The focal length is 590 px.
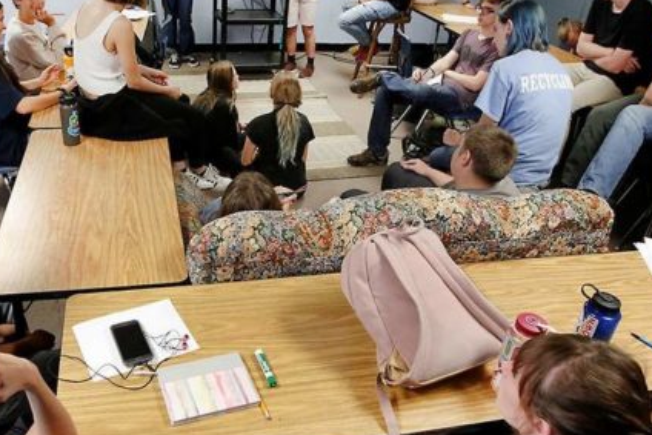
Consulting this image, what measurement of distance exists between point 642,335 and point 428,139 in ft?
7.57

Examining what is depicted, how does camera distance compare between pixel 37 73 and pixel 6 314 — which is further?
pixel 37 73

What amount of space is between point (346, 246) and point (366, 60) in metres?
4.74

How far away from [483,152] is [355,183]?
2020 millimetres

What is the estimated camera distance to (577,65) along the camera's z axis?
4265 millimetres

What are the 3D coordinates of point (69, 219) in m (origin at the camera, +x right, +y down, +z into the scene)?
(-0.95, 0.00, 2.08)

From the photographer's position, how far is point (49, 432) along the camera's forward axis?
1.20m

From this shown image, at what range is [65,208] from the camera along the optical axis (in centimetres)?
214

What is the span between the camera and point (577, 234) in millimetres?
2225

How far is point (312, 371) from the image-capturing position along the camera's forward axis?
1.53m

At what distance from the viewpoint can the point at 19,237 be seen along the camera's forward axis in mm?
1943

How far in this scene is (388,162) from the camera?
4.50m

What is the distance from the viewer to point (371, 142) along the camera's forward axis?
14.4 feet

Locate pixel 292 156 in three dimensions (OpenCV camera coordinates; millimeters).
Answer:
(-184, -317, 3018)

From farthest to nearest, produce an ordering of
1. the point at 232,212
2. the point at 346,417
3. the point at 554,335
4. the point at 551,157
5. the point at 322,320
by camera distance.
the point at 551,157, the point at 232,212, the point at 322,320, the point at 346,417, the point at 554,335

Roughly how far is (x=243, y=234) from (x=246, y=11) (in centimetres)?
535

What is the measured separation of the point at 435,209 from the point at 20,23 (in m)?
2.86

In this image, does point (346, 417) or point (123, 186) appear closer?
point (346, 417)

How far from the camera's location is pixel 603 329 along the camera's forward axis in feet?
5.53

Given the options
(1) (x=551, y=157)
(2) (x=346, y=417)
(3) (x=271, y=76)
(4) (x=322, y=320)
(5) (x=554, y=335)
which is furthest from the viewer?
(3) (x=271, y=76)

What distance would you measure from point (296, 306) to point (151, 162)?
3.93 ft

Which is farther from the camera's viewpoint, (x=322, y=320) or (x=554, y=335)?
(x=322, y=320)

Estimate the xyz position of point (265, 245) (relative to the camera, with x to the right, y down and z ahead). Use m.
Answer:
(-0.20, 0.08, 1.84)
